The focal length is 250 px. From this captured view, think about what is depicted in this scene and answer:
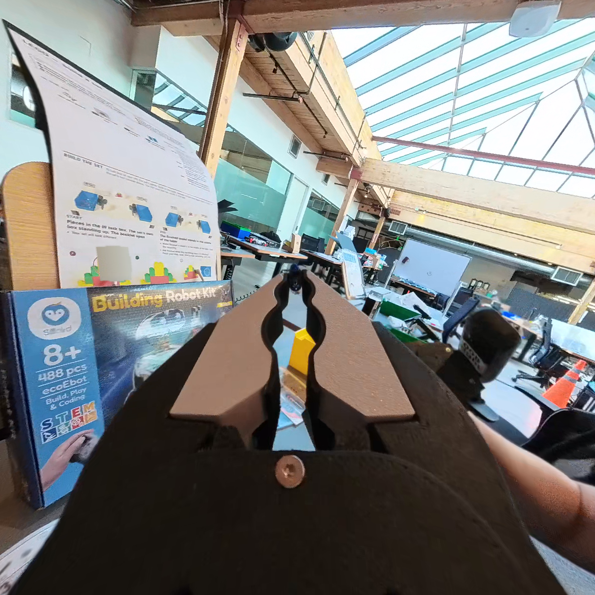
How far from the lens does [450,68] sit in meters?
4.639

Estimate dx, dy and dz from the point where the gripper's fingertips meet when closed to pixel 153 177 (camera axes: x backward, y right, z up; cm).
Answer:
(-27.6, -24.7, 19.1)

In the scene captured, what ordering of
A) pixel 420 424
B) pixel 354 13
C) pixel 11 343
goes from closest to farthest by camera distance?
pixel 420 424
pixel 11 343
pixel 354 13

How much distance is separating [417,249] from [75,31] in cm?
515.8

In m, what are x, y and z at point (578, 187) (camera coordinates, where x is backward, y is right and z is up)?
(-4.995, 5.621, 2.198)

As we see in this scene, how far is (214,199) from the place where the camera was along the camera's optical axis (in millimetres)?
552

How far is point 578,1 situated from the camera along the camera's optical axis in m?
1.530

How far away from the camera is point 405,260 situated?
12.745ft

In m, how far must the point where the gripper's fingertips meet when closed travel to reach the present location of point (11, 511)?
0.395

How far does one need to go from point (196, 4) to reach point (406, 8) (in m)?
2.408

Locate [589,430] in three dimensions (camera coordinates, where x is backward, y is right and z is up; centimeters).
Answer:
(-82.5, 96.7, -44.1)

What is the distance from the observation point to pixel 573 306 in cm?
491.1

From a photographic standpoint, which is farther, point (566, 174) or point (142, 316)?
point (566, 174)

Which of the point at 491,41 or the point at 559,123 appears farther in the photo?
the point at 559,123

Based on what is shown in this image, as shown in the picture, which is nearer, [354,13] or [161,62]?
[354,13]

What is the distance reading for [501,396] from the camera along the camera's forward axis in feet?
10.362

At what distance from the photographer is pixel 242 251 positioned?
2553 millimetres

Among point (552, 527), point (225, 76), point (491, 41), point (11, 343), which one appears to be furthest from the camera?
point (491, 41)

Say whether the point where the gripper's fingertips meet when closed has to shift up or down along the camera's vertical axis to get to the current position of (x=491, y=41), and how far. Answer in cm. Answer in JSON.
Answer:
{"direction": "up", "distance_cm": 413.6}

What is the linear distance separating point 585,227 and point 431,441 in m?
6.947

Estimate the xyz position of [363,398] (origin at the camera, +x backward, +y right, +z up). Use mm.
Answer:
(-68, 18, -28)

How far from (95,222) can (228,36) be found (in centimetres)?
352.9

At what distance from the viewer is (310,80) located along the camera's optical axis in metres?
3.848

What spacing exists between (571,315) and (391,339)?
23.364 ft

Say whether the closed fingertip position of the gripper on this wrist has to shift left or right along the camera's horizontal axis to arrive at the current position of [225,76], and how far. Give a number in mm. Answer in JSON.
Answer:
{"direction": "left", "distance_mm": 788}

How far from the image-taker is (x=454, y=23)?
1.898 metres

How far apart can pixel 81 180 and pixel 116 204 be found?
0.048m
